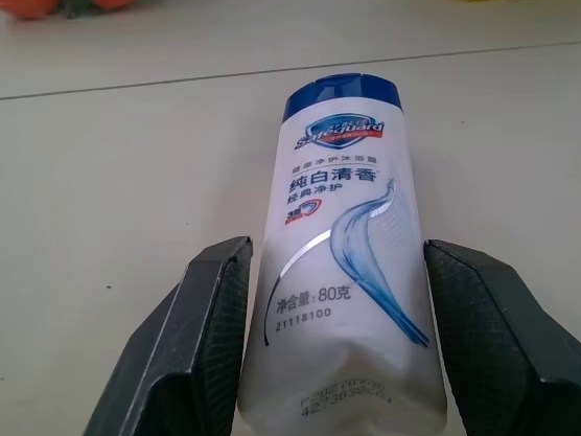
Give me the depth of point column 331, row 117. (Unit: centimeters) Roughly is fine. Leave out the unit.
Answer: 13
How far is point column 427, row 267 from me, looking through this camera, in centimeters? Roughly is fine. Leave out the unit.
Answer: 10
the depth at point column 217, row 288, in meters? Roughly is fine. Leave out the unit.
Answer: 0.07
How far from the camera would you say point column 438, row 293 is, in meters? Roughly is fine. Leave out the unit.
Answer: 0.09
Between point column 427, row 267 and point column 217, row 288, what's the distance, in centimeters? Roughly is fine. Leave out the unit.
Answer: 5
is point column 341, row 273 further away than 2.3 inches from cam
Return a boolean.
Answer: True
